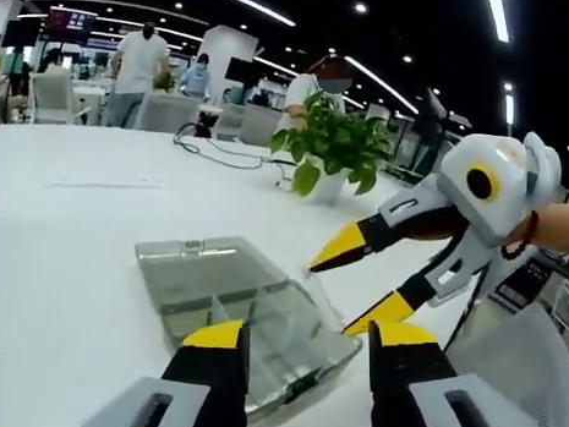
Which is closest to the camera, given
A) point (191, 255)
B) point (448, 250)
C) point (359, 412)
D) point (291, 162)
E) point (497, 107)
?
point (448, 250)

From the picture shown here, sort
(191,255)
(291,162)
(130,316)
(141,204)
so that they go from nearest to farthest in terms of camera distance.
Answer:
(130,316) < (191,255) < (141,204) < (291,162)

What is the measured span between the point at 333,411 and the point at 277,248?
290 millimetres

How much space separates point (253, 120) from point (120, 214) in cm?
211.9

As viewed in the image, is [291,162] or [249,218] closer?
[249,218]

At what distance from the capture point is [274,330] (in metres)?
0.248

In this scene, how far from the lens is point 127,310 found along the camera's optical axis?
0.219m

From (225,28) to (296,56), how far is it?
1.762 meters

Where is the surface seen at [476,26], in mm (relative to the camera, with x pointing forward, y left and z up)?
(2053, -2545, 2577)

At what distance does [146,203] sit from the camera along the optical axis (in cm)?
42.7

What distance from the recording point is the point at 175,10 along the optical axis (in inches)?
149.07

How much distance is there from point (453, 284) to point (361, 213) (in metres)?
0.662

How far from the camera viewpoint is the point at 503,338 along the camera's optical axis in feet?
0.638

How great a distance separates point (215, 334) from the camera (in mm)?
87

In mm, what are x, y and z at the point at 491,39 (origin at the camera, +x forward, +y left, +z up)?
(2096, -2839, 2470)

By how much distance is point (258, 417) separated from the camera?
154 millimetres

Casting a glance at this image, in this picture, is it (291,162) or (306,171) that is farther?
(291,162)

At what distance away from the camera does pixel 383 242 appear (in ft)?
0.584

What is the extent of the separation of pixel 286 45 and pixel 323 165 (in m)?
5.660

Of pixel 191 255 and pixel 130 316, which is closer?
pixel 130 316

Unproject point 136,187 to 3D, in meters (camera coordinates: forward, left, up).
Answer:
(0.466, 0.305, 0.051)

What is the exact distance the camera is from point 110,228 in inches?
12.79

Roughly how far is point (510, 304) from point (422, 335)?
3.313m
